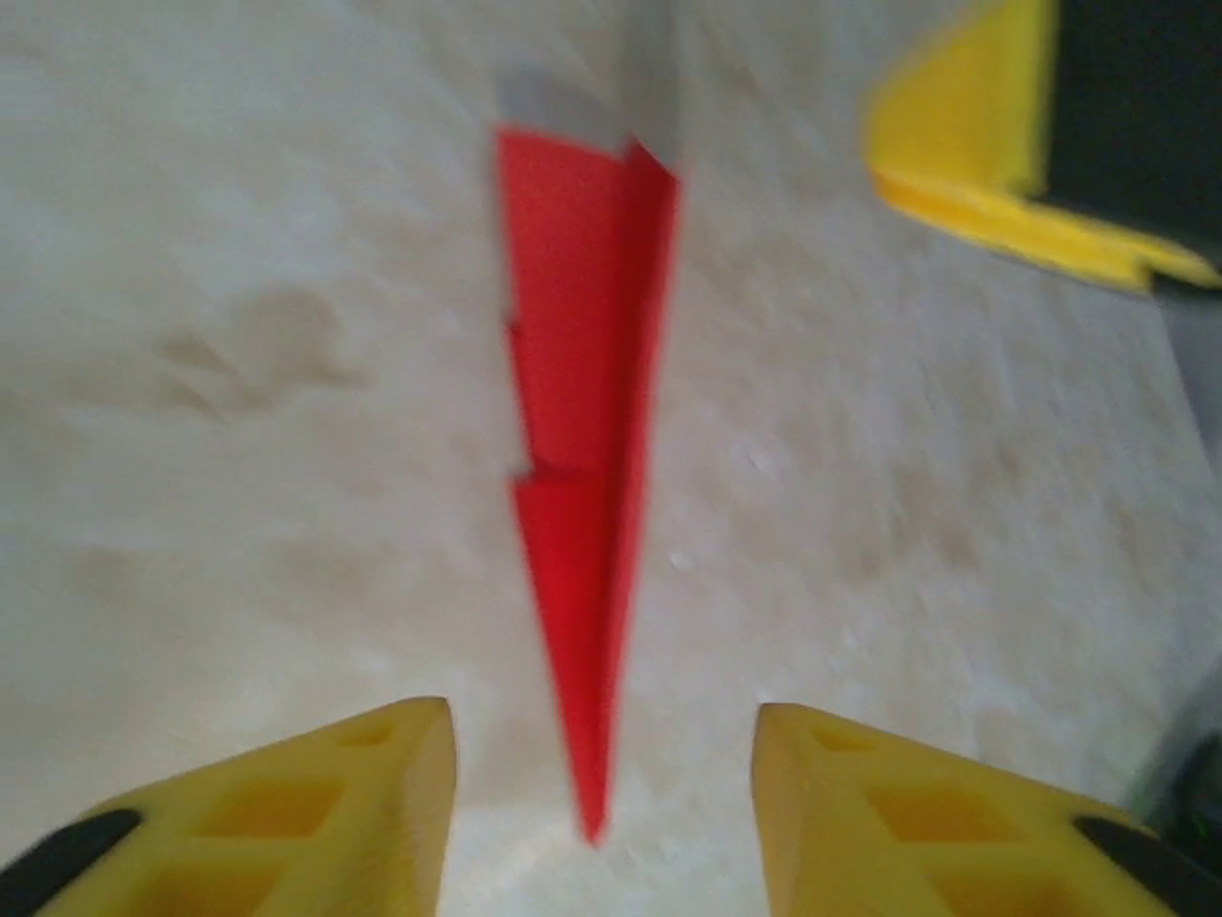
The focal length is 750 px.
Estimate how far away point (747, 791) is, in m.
0.23
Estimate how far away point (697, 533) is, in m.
0.24
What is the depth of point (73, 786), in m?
0.14
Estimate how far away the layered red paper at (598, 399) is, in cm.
22.3
